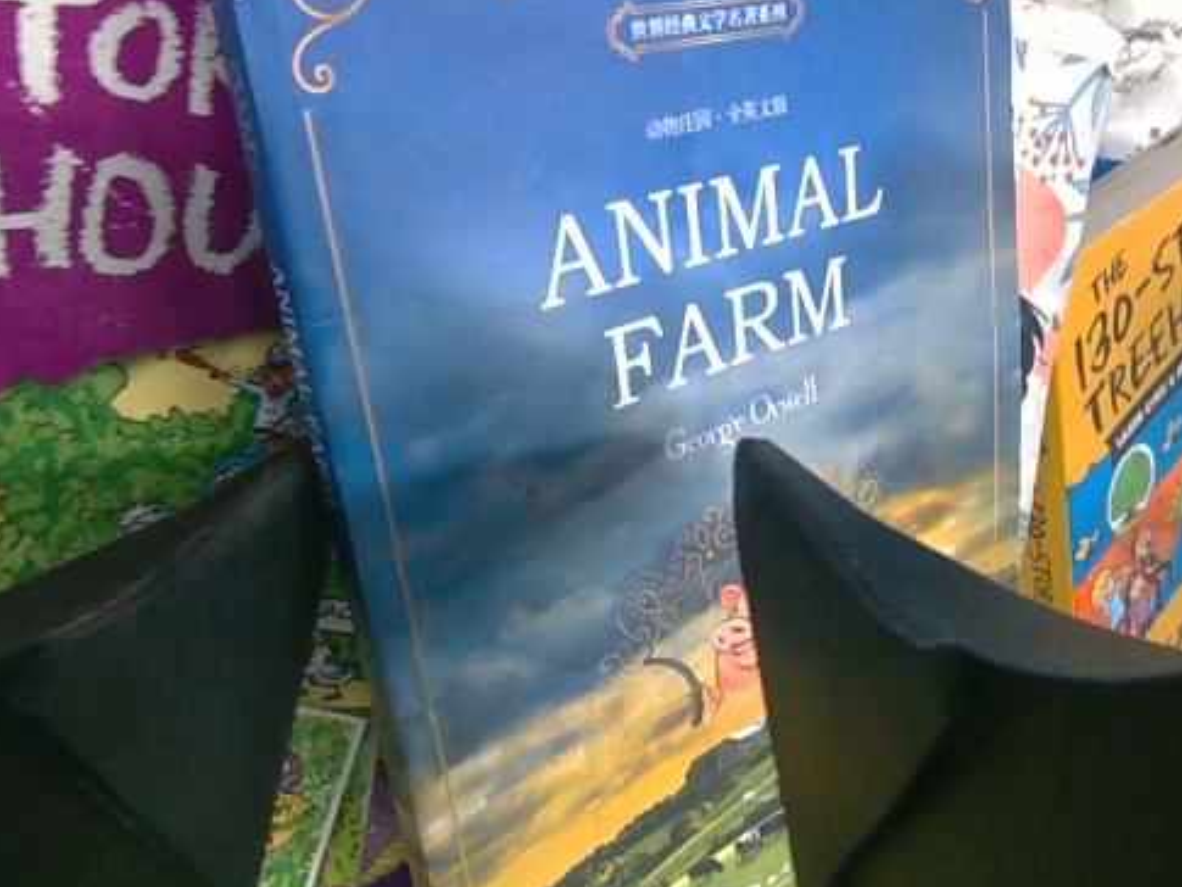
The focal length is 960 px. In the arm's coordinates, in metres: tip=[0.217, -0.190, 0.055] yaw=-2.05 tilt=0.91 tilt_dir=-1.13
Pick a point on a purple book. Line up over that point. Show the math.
Purple book: at (32, 300)
Where the gripper would land: (530, 459)
Error right in the image: about -0.064 m
Error up in the image: about 0.029 m
Image right, in the arm's axes = (cos(yaw), sin(yaw)) = (cos(-2.05), sin(-2.05)) = (-0.461, -0.887)
Image up, in the arm's axes = (-sin(yaw), cos(yaw)) = (0.887, -0.461)
Move = error right * image right + error up * image up = -0.064 * (-0.461, -0.887) + 0.029 * (0.887, -0.461) = (0.055, 0.043) m
Target = tip + move = (0.217, -0.190) + (0.055, 0.043) = (0.272, -0.147) m
Length of the move = sqrt(0.055^2 + 0.043^2) = 0.070 m
Lined up to begin with (within 0.02 m)? 0.070 >= 0.02, so no
